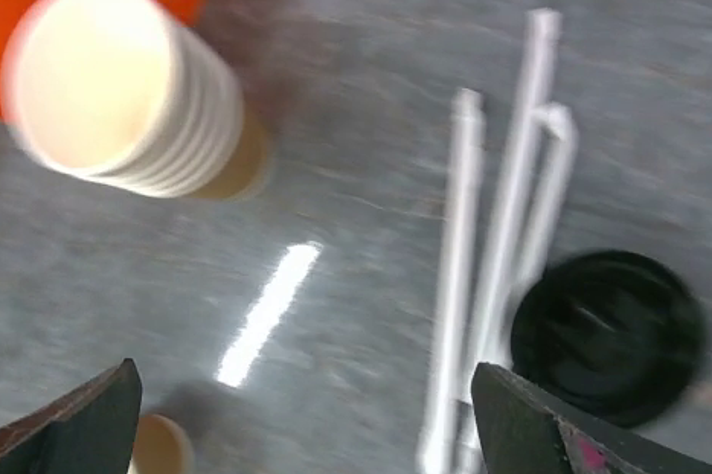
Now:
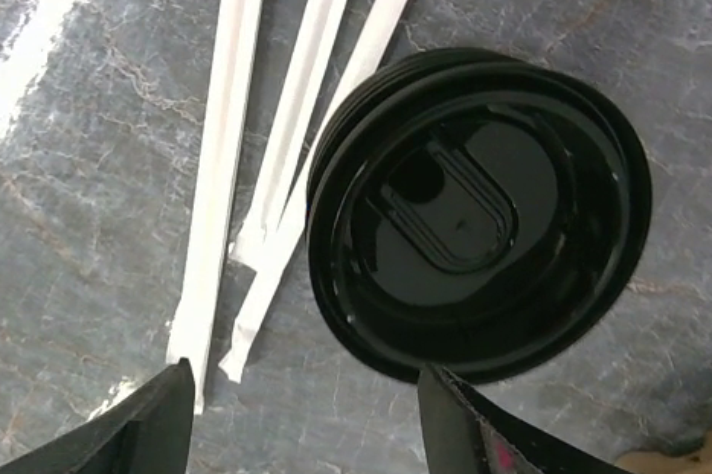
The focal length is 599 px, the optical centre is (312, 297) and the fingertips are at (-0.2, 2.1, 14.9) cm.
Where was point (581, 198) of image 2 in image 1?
[672, 331]
